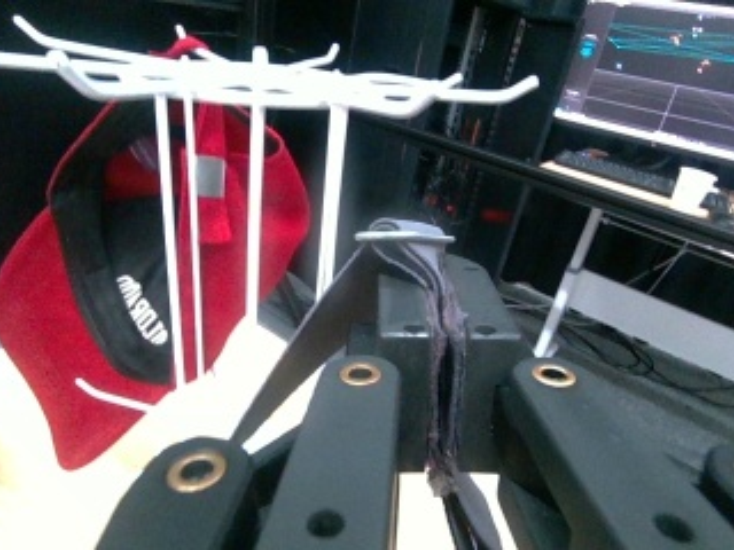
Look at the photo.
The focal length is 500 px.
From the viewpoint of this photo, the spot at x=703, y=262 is 1681 mm away.
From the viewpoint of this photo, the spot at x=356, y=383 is 70 mm away.
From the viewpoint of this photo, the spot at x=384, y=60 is 1637 mm away.
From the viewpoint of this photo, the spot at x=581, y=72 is 1437 mm away.
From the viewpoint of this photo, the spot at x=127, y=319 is 375 mm away.
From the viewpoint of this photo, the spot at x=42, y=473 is 467 mm away.
